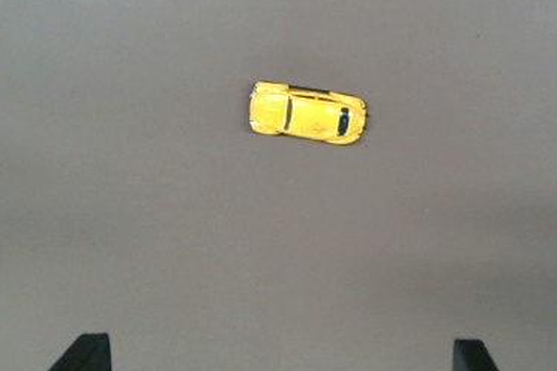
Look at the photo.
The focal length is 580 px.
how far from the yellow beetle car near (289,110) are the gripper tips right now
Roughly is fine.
36 centimetres
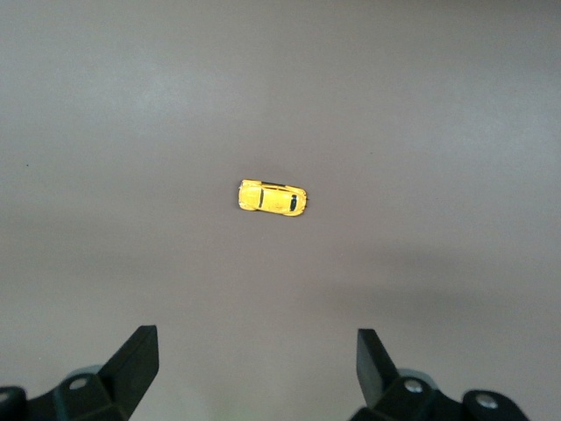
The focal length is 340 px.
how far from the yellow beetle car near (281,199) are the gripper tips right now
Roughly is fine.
36 centimetres
